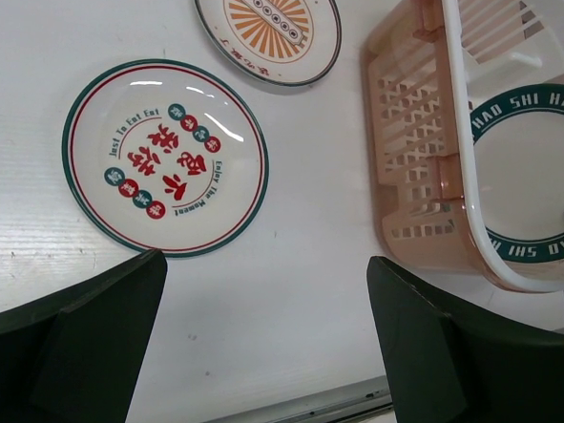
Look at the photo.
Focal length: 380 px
point-to-point distance the spot at pixel (245, 148)–the spot at pixel (201, 289) (cm) = 16.1
farther item, the spot at pixel (452, 180) vs the spot at pixel (230, 35) = spot at pixel (230, 35)
estimated depth of the spot at pixel (449, 222) (cm) = 37.7
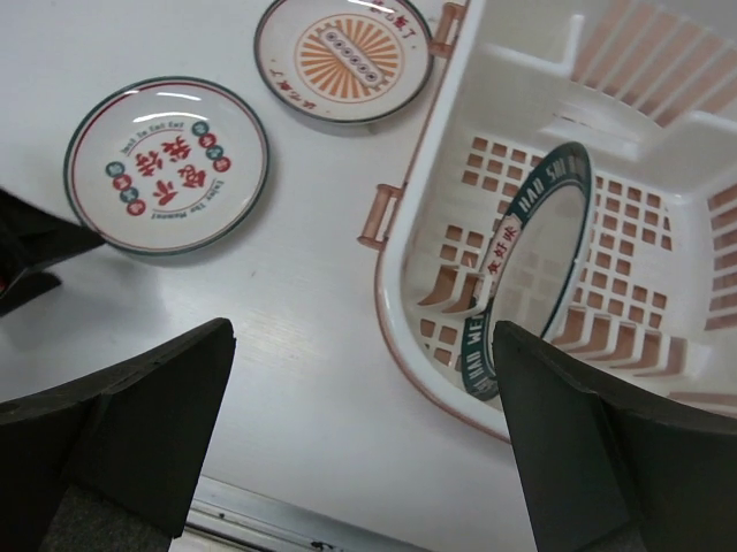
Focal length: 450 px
point-to-point distance the spot at pixel (720, 225)–the spot at pixel (294, 475) (cm) = 47.1
farther item, the spot at pixel (294, 475) vs the spot at pixel (692, 190) = spot at pixel (692, 190)
estimated depth of the spot at pixel (603, 426) (cm) = 7.6
